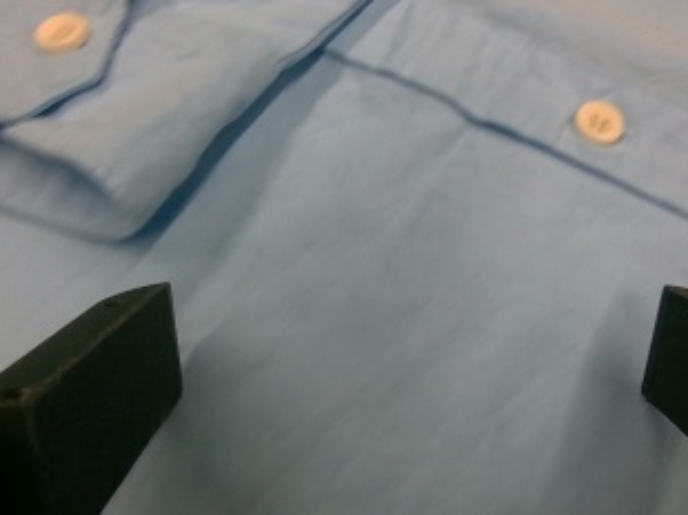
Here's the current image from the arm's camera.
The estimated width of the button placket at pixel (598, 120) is 0.02 m.
